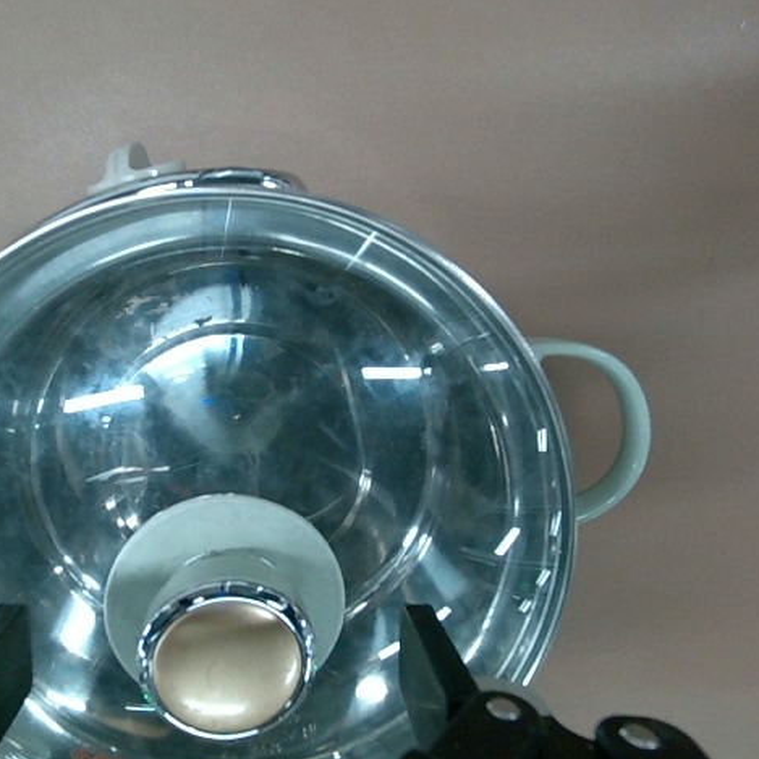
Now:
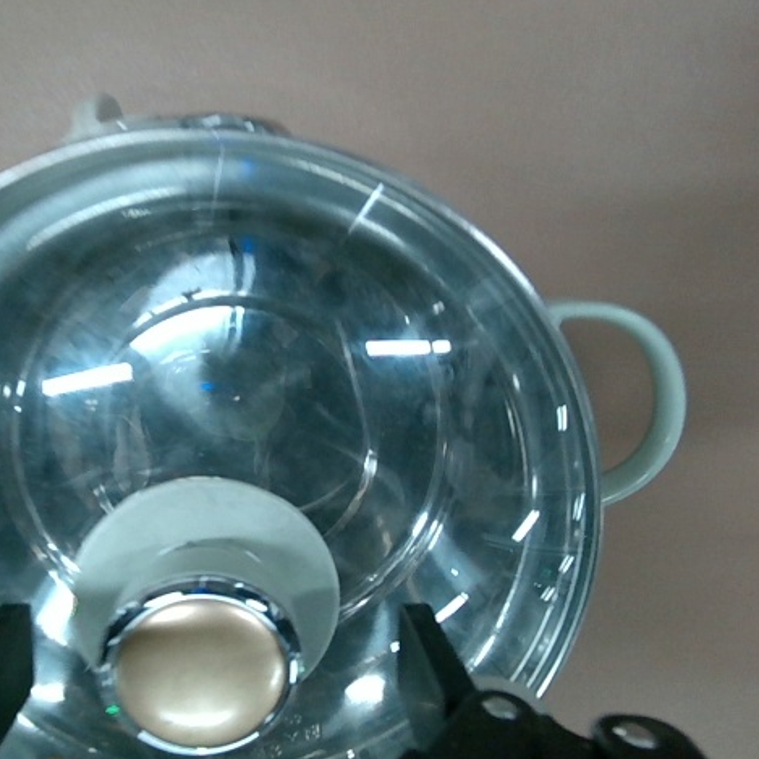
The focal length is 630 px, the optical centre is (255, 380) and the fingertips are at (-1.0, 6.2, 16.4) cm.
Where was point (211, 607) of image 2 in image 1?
[238, 608]
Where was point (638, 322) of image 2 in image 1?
[610, 361]
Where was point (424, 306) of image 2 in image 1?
[417, 337]
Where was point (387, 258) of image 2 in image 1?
[382, 293]
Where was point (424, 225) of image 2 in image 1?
[416, 266]
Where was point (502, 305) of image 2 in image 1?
[488, 341]
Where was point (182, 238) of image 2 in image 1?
[195, 271]
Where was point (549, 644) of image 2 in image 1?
[526, 653]
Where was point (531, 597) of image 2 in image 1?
[511, 609]
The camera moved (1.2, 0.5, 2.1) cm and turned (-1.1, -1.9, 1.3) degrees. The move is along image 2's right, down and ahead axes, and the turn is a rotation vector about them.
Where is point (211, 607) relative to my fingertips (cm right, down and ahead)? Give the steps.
Match in image 1: (238, 608)
Lens distortion: small
With the camera's turn undone = (238, 608) rotated by (1.1, 1.9, -1.3) degrees = (264, 594)
Shift in x = 264 - 211 = 53 px
Pixels from centre = 264 - 255 = 9 px
Depth = (focal length * move right - pixels from centre * move ahead) / shift = (630 * 1.2 - 9 * 2.1) / 53 = (756 - 18.9) / 53 = 737.1 / 53 = 13.9 cm
Right of the camera = (x - centre x) * depth / focal length = (211 - 255) * 13.9 / 630 = -1.0 cm
Down from the camera = (y - centre y) * depth / focal length = (607 - 380) * 13.9 / 630 = 5.0 cm
Offset = (right, down, depth) - fingertips = (-1.0, 5.0, 13.9) - (-1.0, 6.2, 16.4) = (0.0, -1.2, -2.5) cm
Is that point where the fingertips would close? maybe
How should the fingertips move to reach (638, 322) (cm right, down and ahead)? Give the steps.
Match in image 1: (610, 361)
Lens distortion: small
With the camera's turn undone = (610, 361) rotated by (1.1, 1.9, -1.3) degrees = (638, 340)
Shift in y = 340 - 322 = 18 px
Pixels from centre = 340 - 380 = -40 px
Depth = (focal length * move down - pixels from centre * move ahead) / shift = (630 * 0.5 - (-40) * 2.1) / 18 = (315 - (-84)) / 18 = 399 / 18 = 22.2 cm
Right of the camera = (x - centre x) * depth / focal length = (638 - 255) * 22.2 / 630 = 13.5 cm
Down from the camera = (y - centre y) * depth / focal length = (322 - 380) * 22.2 / 630 = -2.0 cm
Offset = (right, down, depth) - fingertips = (13.5, -2.0, 22.2) - (-1.0, 6.2, 16.4) = (14.5, -8.2, 5.8) cm
Is that point where the fingertips would close? no
